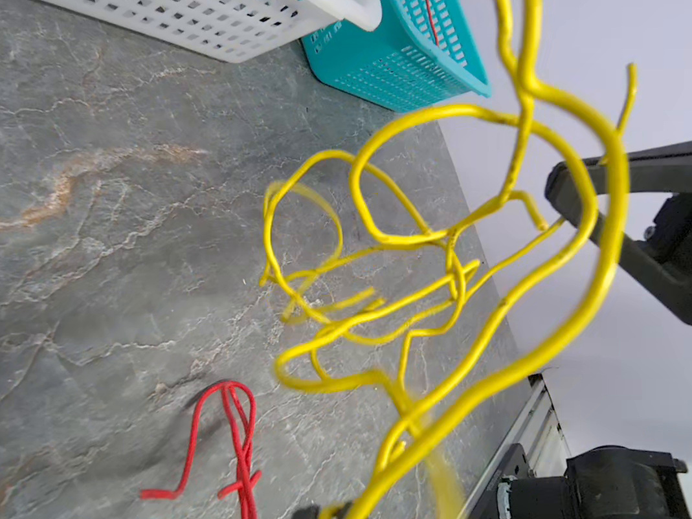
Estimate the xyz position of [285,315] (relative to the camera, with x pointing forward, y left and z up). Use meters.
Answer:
(0.280, 0.040, -0.034)

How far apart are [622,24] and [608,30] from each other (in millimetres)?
17

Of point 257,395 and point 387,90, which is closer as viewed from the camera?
point 257,395

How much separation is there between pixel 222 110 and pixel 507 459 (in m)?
0.448

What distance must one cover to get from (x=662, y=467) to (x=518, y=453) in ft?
0.540

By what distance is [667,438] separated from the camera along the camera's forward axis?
2.136 ft

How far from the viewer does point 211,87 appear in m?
0.301

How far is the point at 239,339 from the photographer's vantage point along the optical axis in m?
0.247

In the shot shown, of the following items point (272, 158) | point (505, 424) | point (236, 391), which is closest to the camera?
point (236, 391)

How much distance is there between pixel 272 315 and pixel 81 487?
0.451ft

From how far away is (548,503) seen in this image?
401mm

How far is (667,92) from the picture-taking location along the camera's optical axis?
0.624 metres

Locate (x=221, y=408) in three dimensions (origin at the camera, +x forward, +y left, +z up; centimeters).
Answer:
(22.2, 6.6, -7.3)

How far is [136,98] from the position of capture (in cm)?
24.6

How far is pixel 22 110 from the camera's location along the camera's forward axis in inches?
7.54

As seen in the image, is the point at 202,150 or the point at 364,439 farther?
the point at 364,439

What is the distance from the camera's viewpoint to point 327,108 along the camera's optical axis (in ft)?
1.405

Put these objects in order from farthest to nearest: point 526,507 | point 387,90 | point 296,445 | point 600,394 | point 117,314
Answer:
1. point 600,394
2. point 387,90
3. point 526,507
4. point 296,445
5. point 117,314

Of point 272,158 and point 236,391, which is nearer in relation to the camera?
point 236,391

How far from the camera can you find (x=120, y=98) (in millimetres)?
237

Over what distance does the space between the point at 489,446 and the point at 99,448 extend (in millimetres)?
412

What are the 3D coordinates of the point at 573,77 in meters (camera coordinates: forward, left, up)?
(0.675, -0.328, 0.246)

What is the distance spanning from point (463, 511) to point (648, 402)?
16.93 inches
